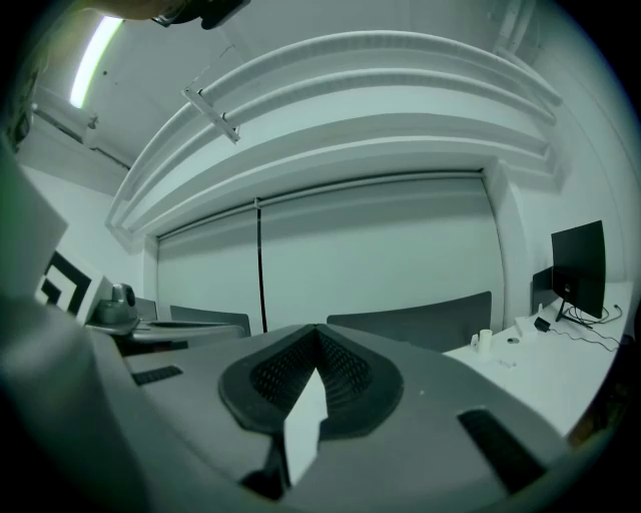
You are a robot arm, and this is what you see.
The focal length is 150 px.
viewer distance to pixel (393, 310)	56 centimetres
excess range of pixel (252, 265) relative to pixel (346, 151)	27 centimetres
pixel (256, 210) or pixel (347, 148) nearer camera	pixel (347, 148)
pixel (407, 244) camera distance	83 centimetres
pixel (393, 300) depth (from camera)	81 centimetres
